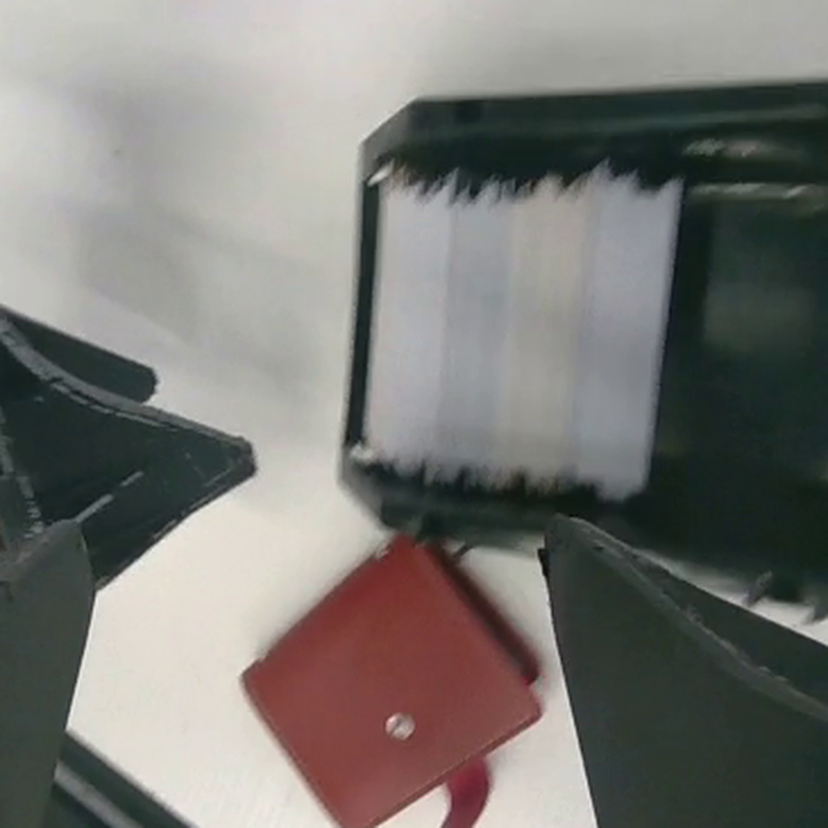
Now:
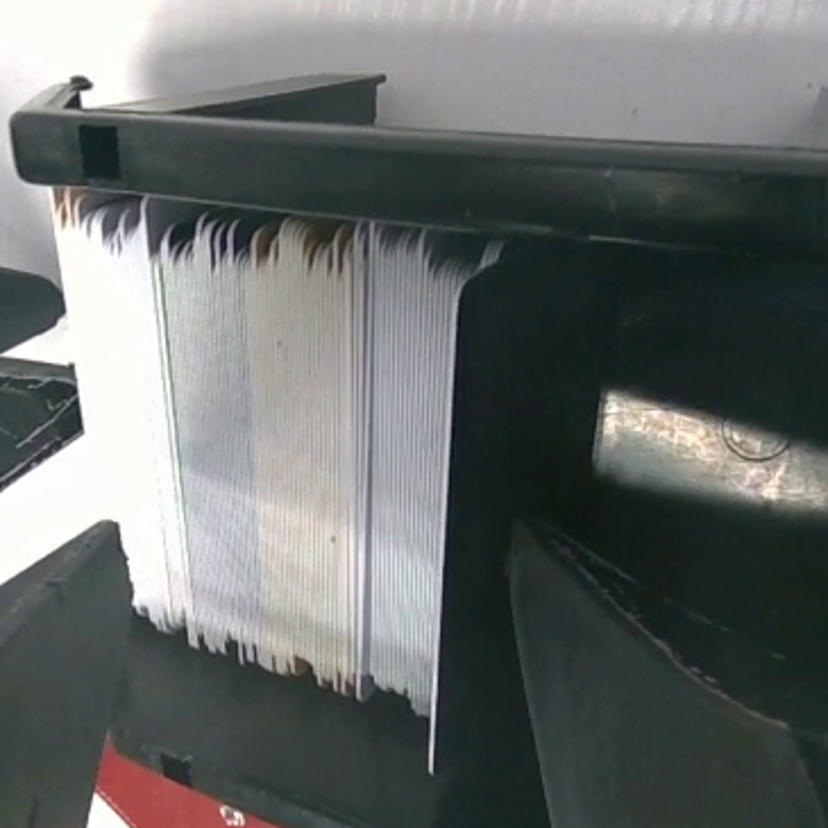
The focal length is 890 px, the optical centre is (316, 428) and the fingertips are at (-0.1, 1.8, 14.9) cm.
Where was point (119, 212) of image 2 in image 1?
[433, 180]
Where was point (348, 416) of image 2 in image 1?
[575, 291]
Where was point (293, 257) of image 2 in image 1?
[549, 193]
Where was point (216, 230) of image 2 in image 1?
[501, 182]
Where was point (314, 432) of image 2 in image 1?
[550, 303]
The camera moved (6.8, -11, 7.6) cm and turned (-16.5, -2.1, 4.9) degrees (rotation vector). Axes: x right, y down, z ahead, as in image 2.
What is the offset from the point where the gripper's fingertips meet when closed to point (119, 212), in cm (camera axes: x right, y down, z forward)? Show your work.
Match in image 1: (433, 180)
Lens distortion: small
With the camera's turn undone = (433, 180) rotated by (16.5, 2.1, -4.9) degrees = (448, -144)
Shift in y = -144 - 212 = -356 px
Pixels from centre = -144 - 428 = -572 px
Depth = (focal length * move down - pixels from centre * move ahead) / shift = (890 * (-11) - (-572) * 7.6) / (-356) = (-9790 - (-4347.2)) / (-356) = -5442.8 / (-356) = 15.3 cm
Right of the camera = (x - centre x) * depth / focal length = (119 - 316) * 15.3 / 890 = -3.4 cm
Down from the camera = (y - centre y) * depth / focal length = (212 - 428) * 15.3 / 890 = -3.7 cm
From the fingertips = (right, down, depth) - fingertips = (-3.4, -3.7, 15.3) - (-0.1, 1.8, 14.9) = (-3.3, -5.5, 0.4) cm
Between the fingers? no
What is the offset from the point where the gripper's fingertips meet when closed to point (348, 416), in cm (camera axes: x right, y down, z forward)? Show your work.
Match in image 1: (575, 291)
Lens distortion: small
With the camera's turn undone = (575, 291) rotated by (16.5, 2.1, -4.9) degrees = (612, -22)
Shift in y = -22 - 416 = -438 px
Pixels from centre = -22 - 428 = -450 px
Depth = (focal length * move down - pixels from centre * move ahead) / shift = (890 * (-11) - (-450) * 7.6) / (-438) = (-9790 - (-3420)) / (-438) = -6370 / (-438) = 14.5 cm
Right of the camera = (x - centre x) * depth / focal length = (348 - 316) * 14.5 / 890 = 0.5 cm
Down from the camera = (y - centre y) * depth / focal length = (416 - 428) * 14.5 / 890 = -0.2 cm
From the fingertips = (right, down, depth) - fingertips = (0.5, -0.2, 14.5) - (-0.1, 1.8, 14.9) = (0.6, -2.0, -0.4) cm
Between the fingers? maybe
